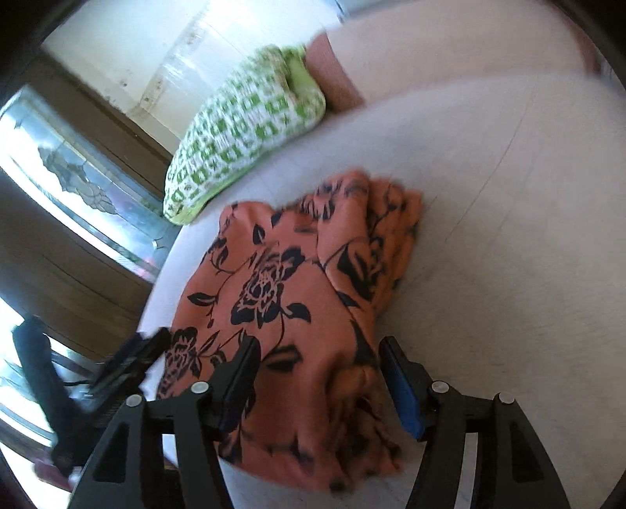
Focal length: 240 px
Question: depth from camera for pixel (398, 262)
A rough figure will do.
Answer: 169 millimeters

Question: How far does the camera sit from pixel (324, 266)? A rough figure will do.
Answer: 132 millimeters

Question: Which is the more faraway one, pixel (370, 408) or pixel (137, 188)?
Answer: pixel (137, 188)

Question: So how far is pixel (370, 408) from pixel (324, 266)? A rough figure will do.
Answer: 79 millimeters

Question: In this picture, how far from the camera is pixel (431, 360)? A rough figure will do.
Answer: 132 millimeters

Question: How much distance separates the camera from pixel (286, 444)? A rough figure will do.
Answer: 84 millimeters

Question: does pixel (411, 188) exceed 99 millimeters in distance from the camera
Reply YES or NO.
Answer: YES

